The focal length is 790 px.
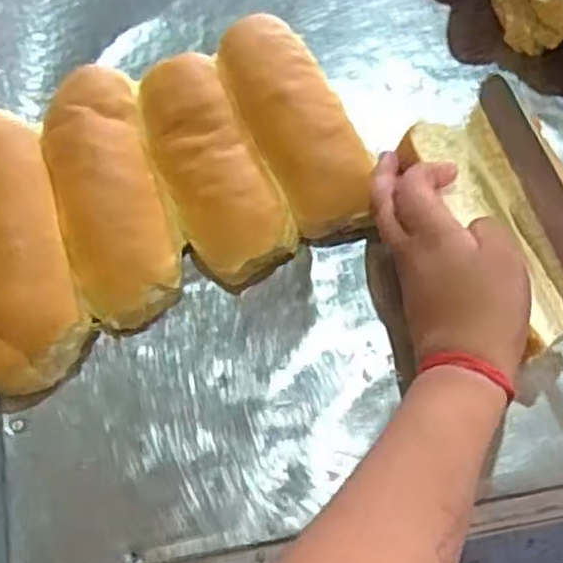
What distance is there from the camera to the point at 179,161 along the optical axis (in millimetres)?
477

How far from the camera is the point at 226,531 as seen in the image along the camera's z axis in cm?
41.7

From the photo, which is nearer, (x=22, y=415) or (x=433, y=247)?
(x=433, y=247)

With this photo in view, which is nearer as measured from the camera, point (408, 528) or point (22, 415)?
point (408, 528)

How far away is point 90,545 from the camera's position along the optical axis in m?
0.433

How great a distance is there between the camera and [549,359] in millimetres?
421

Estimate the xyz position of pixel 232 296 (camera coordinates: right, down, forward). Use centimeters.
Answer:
(-2.8, 0.9, 47.2)

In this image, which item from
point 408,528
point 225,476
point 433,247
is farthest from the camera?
point 225,476

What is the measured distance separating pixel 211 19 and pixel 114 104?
9.7cm

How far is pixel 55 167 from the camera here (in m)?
0.478

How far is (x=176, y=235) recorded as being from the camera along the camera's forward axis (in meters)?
0.483

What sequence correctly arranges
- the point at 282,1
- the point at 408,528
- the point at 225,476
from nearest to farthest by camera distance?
the point at 408,528 < the point at 225,476 < the point at 282,1

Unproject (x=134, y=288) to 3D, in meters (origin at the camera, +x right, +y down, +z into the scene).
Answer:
(-0.081, 0.005, 0.457)

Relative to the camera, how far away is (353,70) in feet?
1.708

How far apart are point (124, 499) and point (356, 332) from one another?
15.5 cm

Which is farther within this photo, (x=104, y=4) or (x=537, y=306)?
(x=104, y=4)

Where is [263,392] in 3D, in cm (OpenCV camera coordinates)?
(-0.9, 6.2, 44.1)

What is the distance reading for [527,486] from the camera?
40.1 cm

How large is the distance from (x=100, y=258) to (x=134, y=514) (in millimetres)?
141

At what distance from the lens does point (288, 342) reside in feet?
1.479

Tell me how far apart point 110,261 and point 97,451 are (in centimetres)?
10.5

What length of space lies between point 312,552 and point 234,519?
0.458ft

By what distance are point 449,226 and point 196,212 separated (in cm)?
16.1
